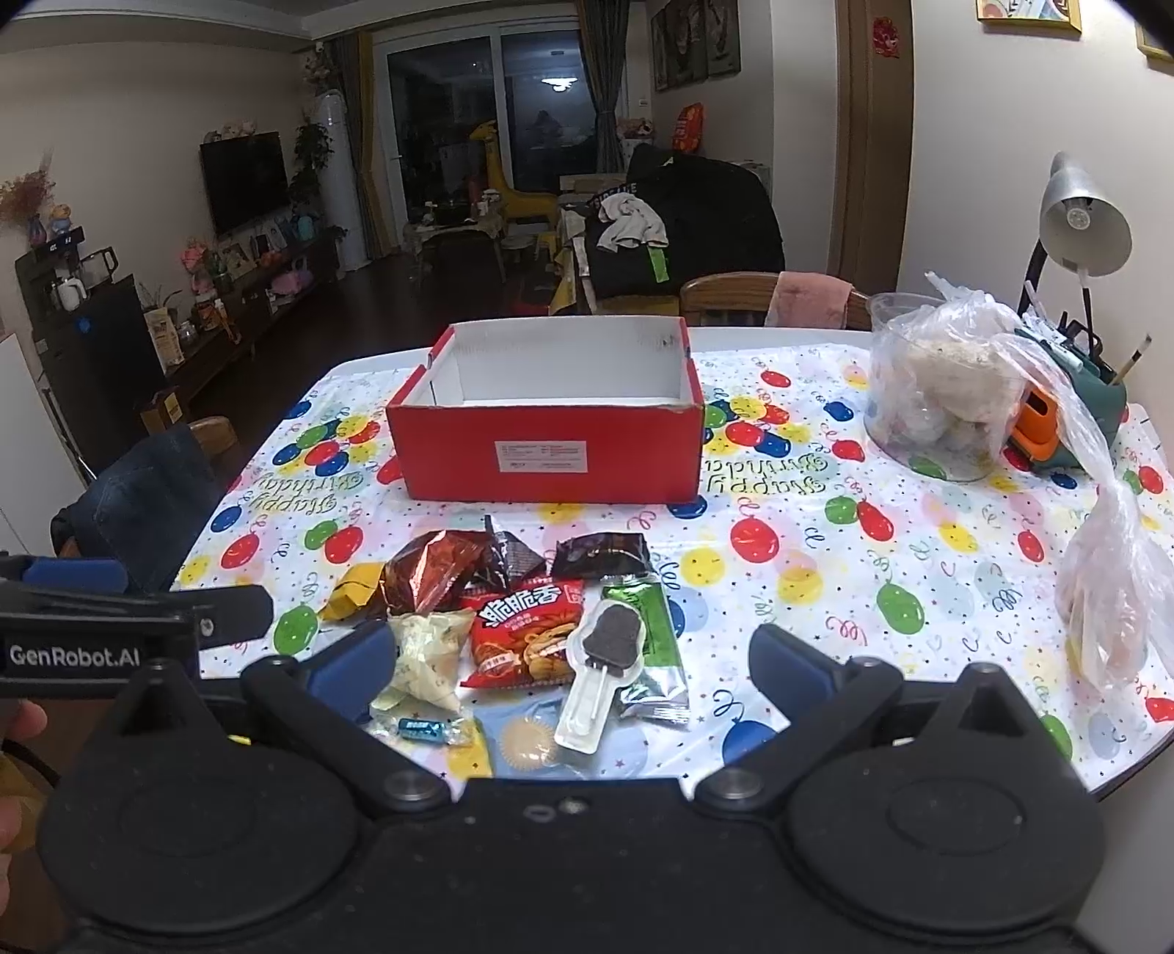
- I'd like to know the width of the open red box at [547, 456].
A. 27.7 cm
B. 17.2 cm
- A
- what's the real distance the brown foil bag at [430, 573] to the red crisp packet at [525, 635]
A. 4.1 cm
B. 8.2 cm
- B
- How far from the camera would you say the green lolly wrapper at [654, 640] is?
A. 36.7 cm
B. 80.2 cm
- A
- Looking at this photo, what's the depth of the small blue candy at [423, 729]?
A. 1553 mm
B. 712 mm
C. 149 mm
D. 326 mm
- D
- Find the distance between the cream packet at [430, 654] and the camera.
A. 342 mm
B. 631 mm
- A
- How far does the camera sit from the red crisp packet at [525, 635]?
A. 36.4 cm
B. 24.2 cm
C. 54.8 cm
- A
